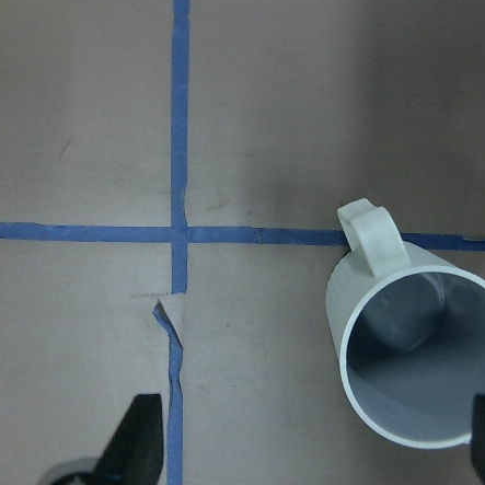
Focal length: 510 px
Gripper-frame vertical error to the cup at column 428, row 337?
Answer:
down: 3.1 centimeters
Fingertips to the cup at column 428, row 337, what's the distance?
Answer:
about 17.9 centimeters
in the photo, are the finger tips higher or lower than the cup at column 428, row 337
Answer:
lower
